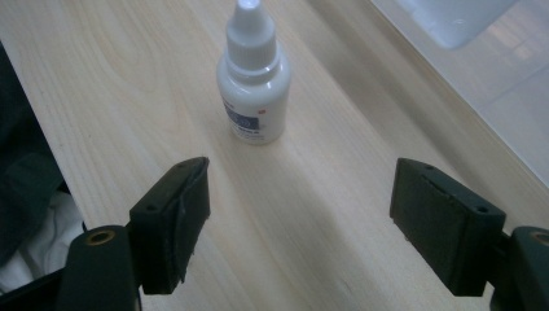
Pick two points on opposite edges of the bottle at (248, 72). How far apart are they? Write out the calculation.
Real size ≈ 2.9 cm
Edges: (216, 72), (290, 72)
Size in the image = 290 - 216 = 74 px
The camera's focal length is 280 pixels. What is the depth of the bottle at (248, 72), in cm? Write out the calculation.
Distance = focal length × real size / size in the image = 280 × 2.9 / 74 = 11.0 cm
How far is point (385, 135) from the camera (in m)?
0.160
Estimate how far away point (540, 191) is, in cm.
15.2
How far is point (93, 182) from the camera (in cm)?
14.9
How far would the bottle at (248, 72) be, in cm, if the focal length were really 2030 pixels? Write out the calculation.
Distance = focal length × real size / size in the image = 2030 × 2.9 / 74 = 79.6 cm
